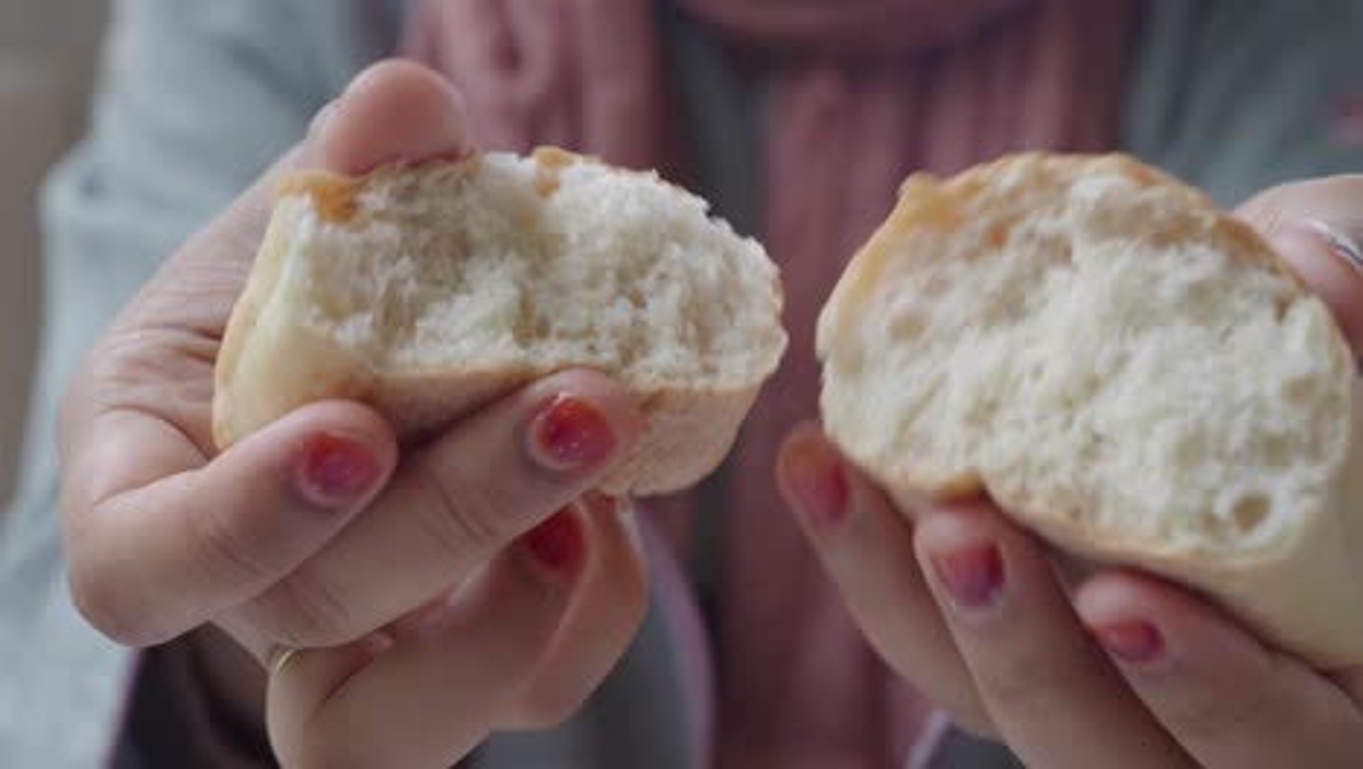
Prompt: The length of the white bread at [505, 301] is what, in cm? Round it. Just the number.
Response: 8

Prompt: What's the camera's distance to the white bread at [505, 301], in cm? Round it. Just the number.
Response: 34

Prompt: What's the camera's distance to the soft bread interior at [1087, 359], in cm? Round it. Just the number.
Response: 34

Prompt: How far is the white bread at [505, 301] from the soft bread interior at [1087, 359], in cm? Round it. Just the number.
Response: 8

